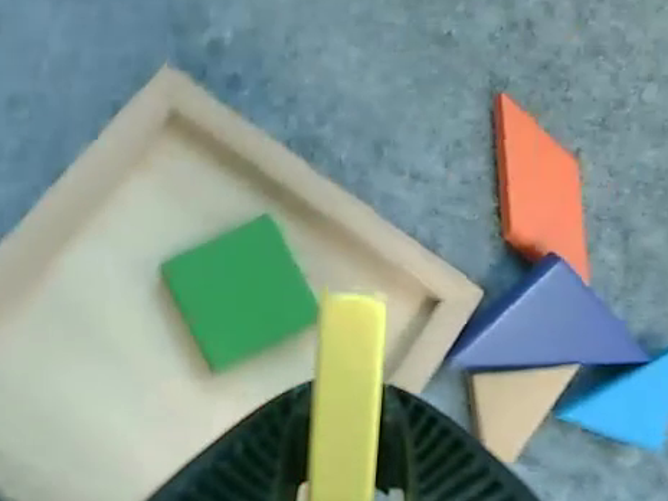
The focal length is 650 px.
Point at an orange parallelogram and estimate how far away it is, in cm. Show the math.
Position in the image: (540, 184)
Edge pixels: (497, 193), (580, 184)
Size in pixels = √((580 - 497)² + (193 - 184)²) = 83 px
Physical size ≈ 2.7 cm
Distance from the camera = focal length · physical size / size in pixels = 650 · 2.7 / 83 = 21.1 cm
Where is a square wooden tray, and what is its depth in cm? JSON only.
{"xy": [59, 208], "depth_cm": 18.4}
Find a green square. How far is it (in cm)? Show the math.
Position in the image: (241, 291)
Edge pixels: (182, 322), (297, 264)
Size in pixels = √((297 - 182)² + (322 - 264)²) = 129 px
Physical size ≈ 3.5 cm
Distance from the camera = focal length · physical size / size in pixels = 650 · 3.5 / 129 = 17.6 cm
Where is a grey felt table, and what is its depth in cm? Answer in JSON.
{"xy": [634, 19], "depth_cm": 24.1}
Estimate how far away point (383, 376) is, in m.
0.194
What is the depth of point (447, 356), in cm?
19.6
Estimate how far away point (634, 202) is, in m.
0.224
